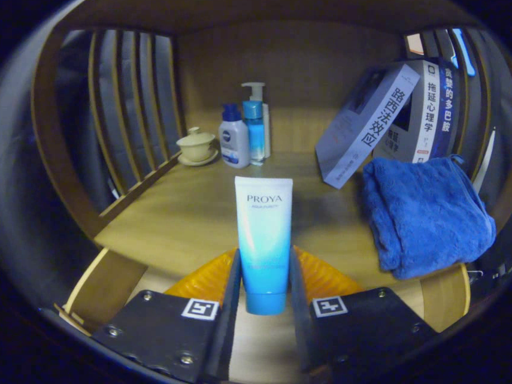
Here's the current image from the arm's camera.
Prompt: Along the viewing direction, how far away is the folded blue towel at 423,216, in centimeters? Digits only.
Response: 14.2

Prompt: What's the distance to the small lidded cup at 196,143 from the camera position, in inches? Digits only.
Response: 14.7

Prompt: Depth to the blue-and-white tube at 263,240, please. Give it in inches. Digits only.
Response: 4.7

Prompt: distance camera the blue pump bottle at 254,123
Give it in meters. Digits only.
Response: 0.354

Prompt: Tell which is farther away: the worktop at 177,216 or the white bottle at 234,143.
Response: white bottle

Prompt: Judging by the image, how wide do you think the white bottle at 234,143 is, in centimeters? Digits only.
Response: 5.8

